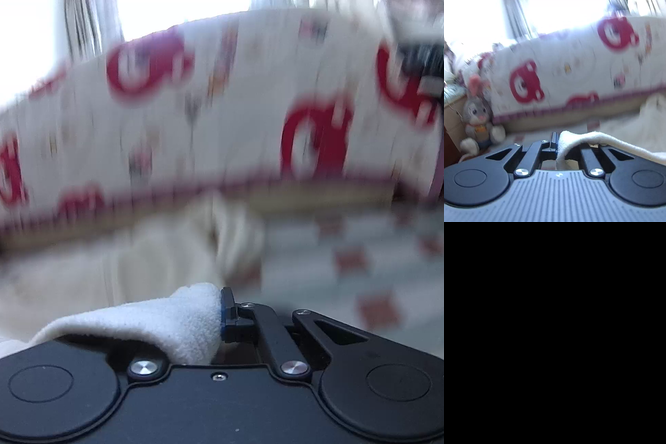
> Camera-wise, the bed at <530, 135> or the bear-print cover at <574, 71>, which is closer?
Comparing how far the bed at <530, 135> and the bear-print cover at <574, 71> are from the camera, the nearer is the bear-print cover.
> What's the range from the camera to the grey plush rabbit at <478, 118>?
In camera coordinates, the grey plush rabbit at <478, 118> has a depth of 674 mm.
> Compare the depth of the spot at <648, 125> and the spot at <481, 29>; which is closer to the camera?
In this photo, of the spot at <648, 125> and the spot at <481, 29>, the one closer to the camera is the spot at <648, 125>.
